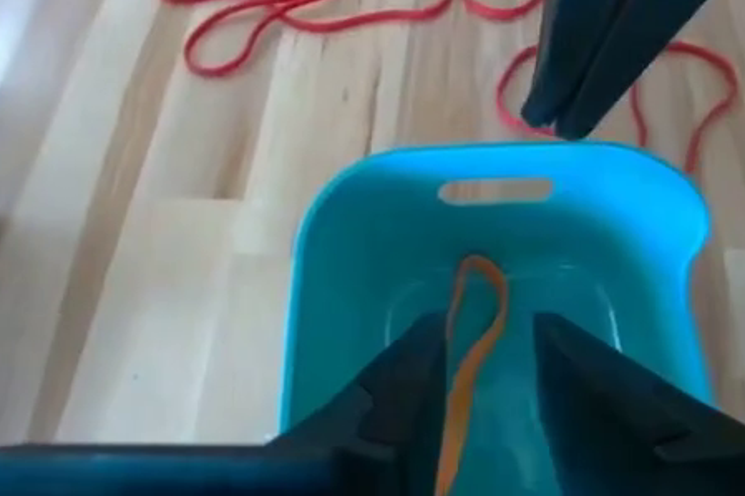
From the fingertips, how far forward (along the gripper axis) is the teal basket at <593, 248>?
Something like 7.0 cm.
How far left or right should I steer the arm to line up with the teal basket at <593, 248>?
3.8 cm to the right.
